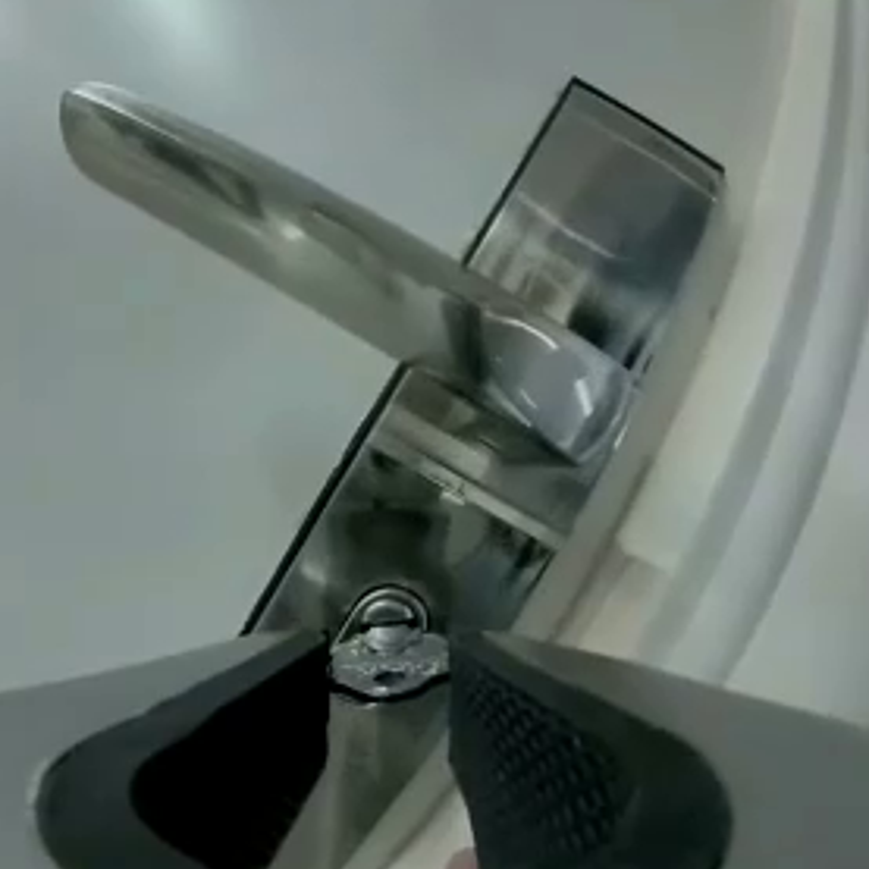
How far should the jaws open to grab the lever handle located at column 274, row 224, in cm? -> 2.0cm
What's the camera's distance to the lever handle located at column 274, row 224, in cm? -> 8.1cm
